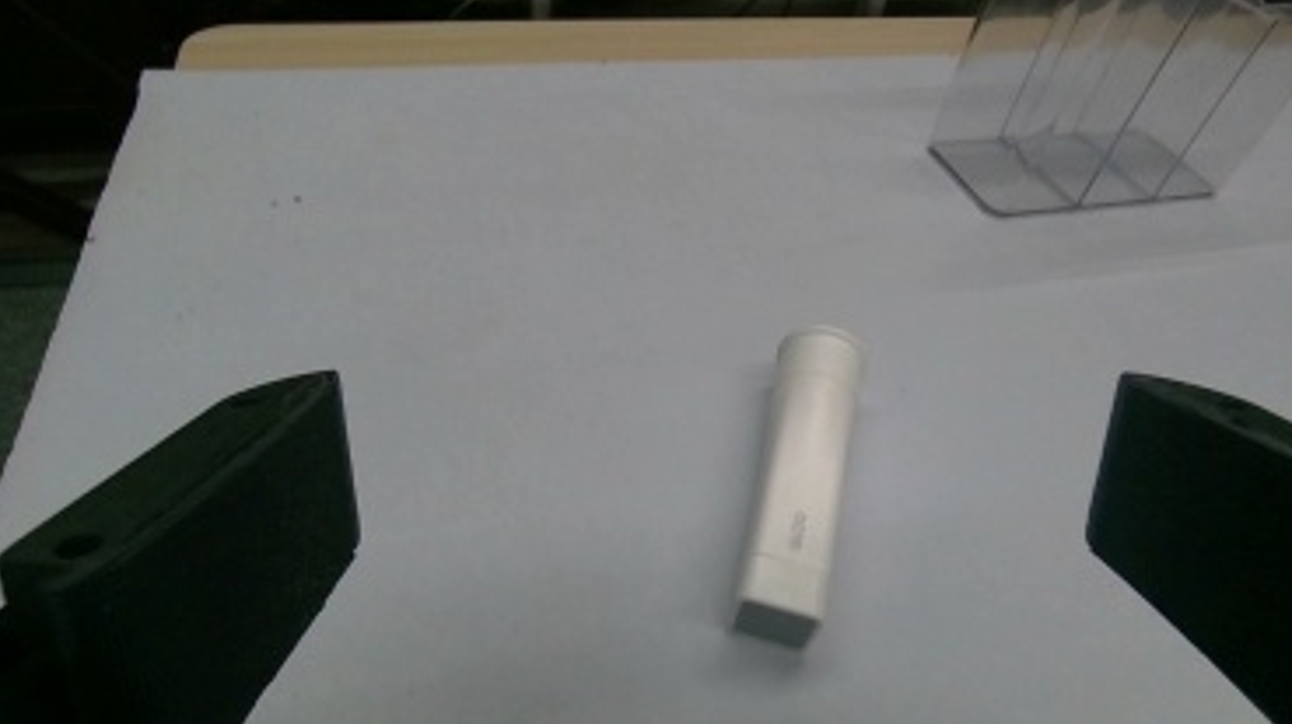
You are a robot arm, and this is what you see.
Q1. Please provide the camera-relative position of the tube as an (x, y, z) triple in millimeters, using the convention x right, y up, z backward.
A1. (32, -23, -186)

